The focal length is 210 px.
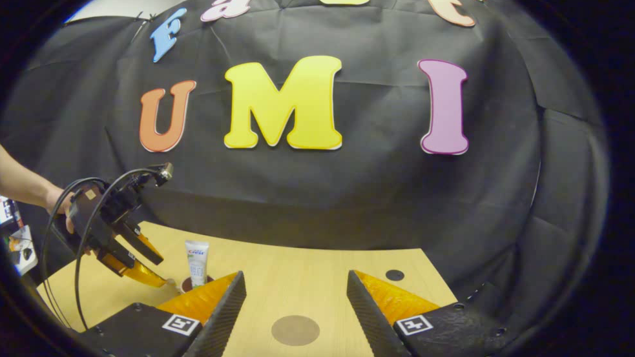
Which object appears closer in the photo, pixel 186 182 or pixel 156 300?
pixel 156 300

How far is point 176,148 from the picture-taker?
1.912 feet

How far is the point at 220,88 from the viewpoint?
1.807 ft

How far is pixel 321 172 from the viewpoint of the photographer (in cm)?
55.5

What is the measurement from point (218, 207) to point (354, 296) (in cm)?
55.9

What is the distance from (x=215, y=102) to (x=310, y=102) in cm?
30.5

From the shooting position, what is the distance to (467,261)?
540 millimetres

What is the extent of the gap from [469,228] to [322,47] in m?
0.78

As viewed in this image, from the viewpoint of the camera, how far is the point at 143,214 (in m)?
0.61

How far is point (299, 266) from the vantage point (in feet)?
1.58

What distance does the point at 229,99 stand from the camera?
1.816ft

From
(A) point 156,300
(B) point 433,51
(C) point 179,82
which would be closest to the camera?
(A) point 156,300

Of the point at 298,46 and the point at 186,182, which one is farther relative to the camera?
the point at 186,182

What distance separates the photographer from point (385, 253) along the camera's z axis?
0.56 meters

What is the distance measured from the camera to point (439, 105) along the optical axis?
1.540ft

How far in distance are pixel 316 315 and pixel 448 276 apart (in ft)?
1.82

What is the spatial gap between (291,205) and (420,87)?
0.53m

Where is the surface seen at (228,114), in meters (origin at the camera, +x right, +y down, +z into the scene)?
(-0.266, -0.223, 0.559)

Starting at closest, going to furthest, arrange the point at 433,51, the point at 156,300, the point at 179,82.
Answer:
the point at 156,300
the point at 433,51
the point at 179,82

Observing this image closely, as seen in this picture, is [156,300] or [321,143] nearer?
[156,300]

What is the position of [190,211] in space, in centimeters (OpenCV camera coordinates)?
(-41.9, 12.3, 58.5)

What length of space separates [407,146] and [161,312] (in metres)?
0.58

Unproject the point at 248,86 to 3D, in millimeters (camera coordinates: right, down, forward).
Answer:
(-201, -315, 542)
